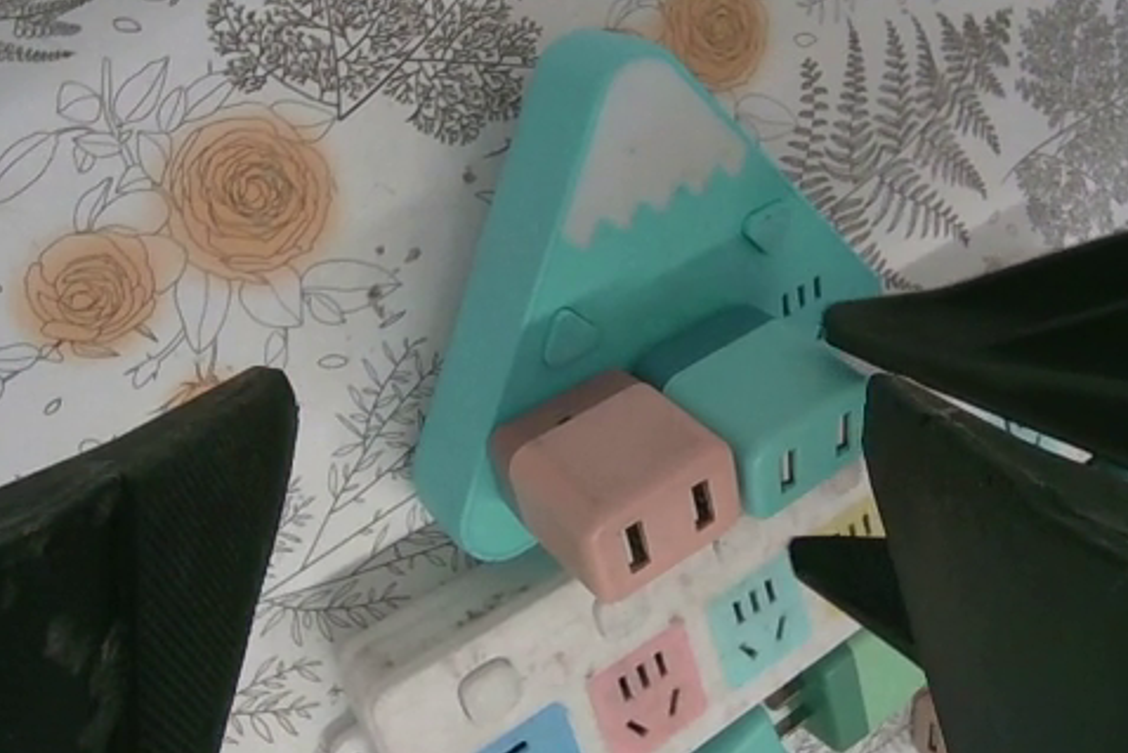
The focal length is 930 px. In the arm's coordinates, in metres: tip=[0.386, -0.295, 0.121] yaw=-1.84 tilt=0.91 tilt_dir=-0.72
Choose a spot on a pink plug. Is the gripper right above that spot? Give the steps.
Pink plug: at (619, 485)
Going straight down, the gripper lands at: (378, 317)
Offset right in the image ≈ 0.030 m
Offset up in the image ≈ -0.030 m
Image right, in the arm's axes = (cos(yaw), sin(yaw)) = (cos(-1.84), sin(-1.84)) = (-0.266, -0.964)
Image up, in the arm's axes = (-sin(yaw), cos(yaw)) = (0.964, -0.266)
Move = offset right × image right + offset up × image up = 0.030 × (-0.266, -0.964) + (-0.030) × (0.964, -0.266) = (-0.037, -0.021) m
Target = tip + move = (0.386, -0.295) + (-0.037, -0.021) = (0.349, -0.316) m
Length of the move = √((-0.037)² + (-0.021)²) = 0.043 m
Lined up (within 0.02 m)? 0.043 ≥ 0.02, so no
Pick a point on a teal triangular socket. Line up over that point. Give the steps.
Teal triangular socket: at (624, 204)
Going straight down, the gripper lands at: (378, 317)
Offset right in the image ≈ 0.049 m
Offset up in the image ≈ 0.030 m
Image right, in the arm's axes = (cos(yaw), sin(yaw)) = (cos(-1.84), sin(-1.84)) = (-0.266, -0.964)
Image up, in the arm's axes = (-sin(yaw), cos(yaw)) = (0.964, -0.266)
Move = offset right × image right + offset up × image up = 0.049 × (-0.266, -0.964) + 0.030 × (0.964, -0.266) = (0.016, -0.055) m
Target = tip + move = (0.386, -0.295) + (0.016, -0.055) = (0.402, -0.350) m
Length of the move = √(0.016² + (-0.055)²) = 0.057 m
Lined up before moving (within 0.02 m)? 0.057 ≥ 0.02, so no
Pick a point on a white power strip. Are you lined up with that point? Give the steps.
White power strip: at (600, 709)
Going straight down, the gripper lands at: (378, 317)
Offset right in the image ≈ 0.055 m
Offset up in the image ≈ -0.111 m
Image right, in the arm's axes = (cos(yaw), sin(yaw)) = (cos(-1.84), sin(-1.84)) = (-0.266, -0.964)
Image up, in the arm's axes = (-sin(yaw), cos(yaw)) = (0.964, -0.266)
Move = offset right × image right + offset up × image up = 0.055 × (-0.266, -0.964) + (-0.111) × (0.964, -0.266) = (-0.122, -0.023) m
Target = tip + move = (0.386, -0.295) + (-0.122, -0.023) = (0.264, -0.318) m
Length of the move = √((-0.122)² + (-0.023)²) = 0.124 m
Lined up (within 0.02 m)? 0.124 ≥ 0.02, so no
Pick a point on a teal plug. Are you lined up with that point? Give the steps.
Teal plug: at (777, 414)
Going straight down, the gripper lands at: (378, 317)
Offset right in the image ≈ 0.070 m
Offset up in the image ≈ -0.018 m
Image right, in the arm's axes = (cos(yaw), sin(yaw)) = (cos(-1.84), sin(-1.84)) = (-0.266, -0.964)
Image up, in the arm's axes = (-sin(yaw), cos(yaw)) = (0.964, -0.266)
Move = offset right × image right + offset up × image up = 0.070 × (-0.266, -0.964) + (-0.018) × (0.964, -0.266) = (-0.036, -0.063) m
Target = tip + move = (0.386, -0.295) + (-0.036, -0.063) = (0.350, -0.358) m
Length of the move = √((-0.036)² + (-0.063)²) = 0.073 m
Lined up (within 0.02 m)? 0.073 ≥ 0.02, so no
